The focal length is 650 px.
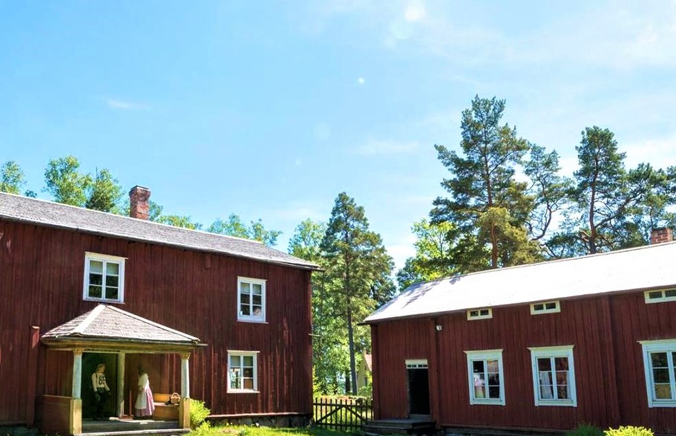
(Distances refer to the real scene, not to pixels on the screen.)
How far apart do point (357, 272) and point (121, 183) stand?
20.0 metres

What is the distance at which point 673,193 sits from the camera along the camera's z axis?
1629 inches

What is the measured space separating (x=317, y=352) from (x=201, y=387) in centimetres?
3833

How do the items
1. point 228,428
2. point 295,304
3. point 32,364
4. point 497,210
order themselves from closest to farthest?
point 32,364 < point 228,428 < point 295,304 < point 497,210

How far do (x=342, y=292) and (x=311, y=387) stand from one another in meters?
28.6

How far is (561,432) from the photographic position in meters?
19.3

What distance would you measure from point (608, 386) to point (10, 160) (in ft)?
131

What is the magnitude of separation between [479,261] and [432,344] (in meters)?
16.6

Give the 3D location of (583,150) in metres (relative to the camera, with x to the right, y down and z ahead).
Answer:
(14.67, -4.01, 41.49)

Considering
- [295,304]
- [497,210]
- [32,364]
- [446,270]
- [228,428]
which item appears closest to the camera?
[32,364]

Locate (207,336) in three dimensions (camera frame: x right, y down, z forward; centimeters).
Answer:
(-452, 411, 2205)

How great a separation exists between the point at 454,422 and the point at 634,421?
5637mm

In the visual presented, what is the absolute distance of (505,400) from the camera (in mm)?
20724

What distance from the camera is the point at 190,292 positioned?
21.9 meters

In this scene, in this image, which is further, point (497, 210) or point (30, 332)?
point (497, 210)

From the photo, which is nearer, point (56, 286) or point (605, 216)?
point (56, 286)

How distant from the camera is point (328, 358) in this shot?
203 feet

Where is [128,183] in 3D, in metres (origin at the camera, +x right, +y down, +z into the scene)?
(-15.45, -2.57, 46.68)

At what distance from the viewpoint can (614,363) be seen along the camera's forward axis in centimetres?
1875

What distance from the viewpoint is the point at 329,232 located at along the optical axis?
180ft

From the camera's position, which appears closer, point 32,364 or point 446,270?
point 32,364

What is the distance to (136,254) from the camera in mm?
20727

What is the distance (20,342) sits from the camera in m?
17.4
